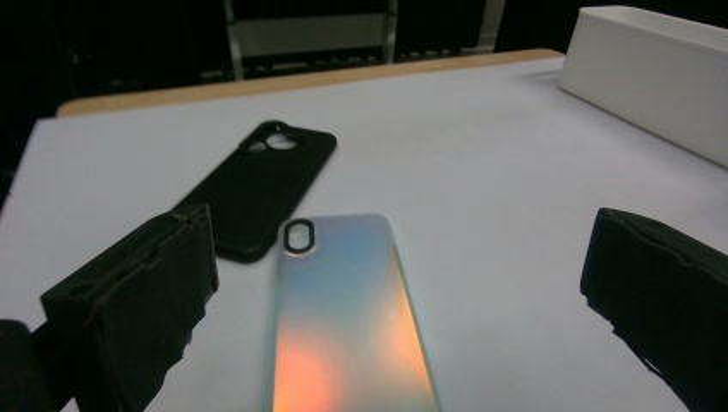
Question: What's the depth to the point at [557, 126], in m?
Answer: Somewhere near 0.409 metres.

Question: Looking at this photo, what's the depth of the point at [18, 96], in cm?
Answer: Looks like 107.4 centimetres.

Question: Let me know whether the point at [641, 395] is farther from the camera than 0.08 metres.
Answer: yes

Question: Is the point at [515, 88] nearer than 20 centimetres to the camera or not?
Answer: no

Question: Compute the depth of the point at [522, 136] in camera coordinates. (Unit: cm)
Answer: It's roughly 38.5 centimetres from the lens.

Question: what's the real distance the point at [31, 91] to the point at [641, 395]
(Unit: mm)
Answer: Roughly 1507 millimetres in a straight line.

